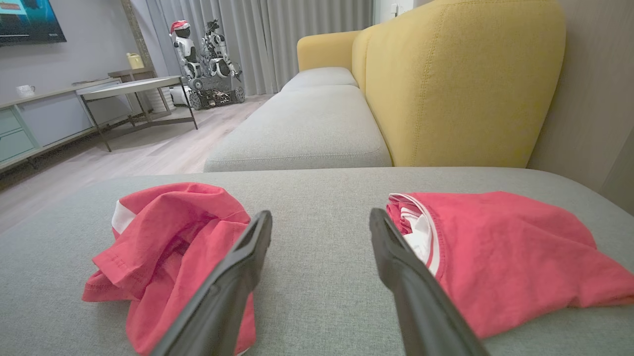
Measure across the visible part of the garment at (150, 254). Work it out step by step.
Real size ≈ 14.3 cm
Endpoints: (116, 299), (205, 184)
Size in pixels = sqrt((205 - 116)^2 + (299 - 184)^2) = 145 px
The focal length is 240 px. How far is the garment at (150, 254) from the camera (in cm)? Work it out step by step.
Depth = focal length * real size / size in pixels = 240 * 14.3 / 145 = 23.7 cm
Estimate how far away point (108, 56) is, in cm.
268.8
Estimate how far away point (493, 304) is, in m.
0.206
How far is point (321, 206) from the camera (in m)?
0.371
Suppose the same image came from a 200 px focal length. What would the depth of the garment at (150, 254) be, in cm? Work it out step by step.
Depth = focal length * real size / size in pixels = 200 * 14.3 / 145 = 19.7 cm
